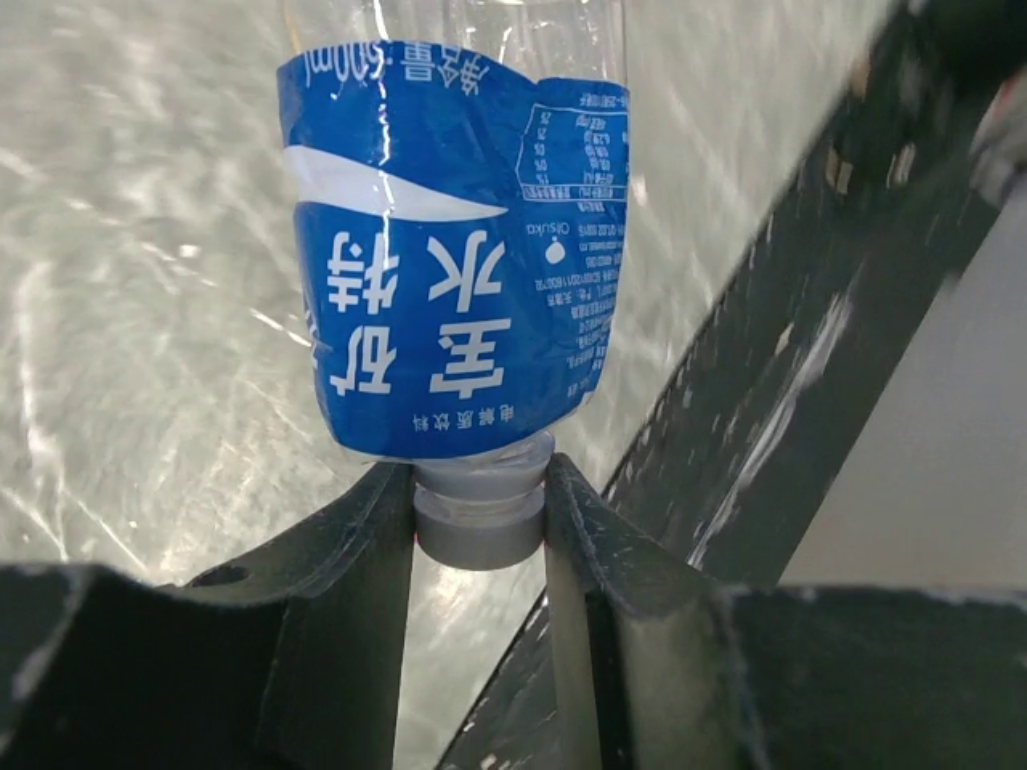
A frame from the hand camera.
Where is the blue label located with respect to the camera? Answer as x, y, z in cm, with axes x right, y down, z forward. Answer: (-0.7, -2.6, 9.2)
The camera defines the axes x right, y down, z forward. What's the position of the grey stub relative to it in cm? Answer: (-0.6, 2.3, 12.3)
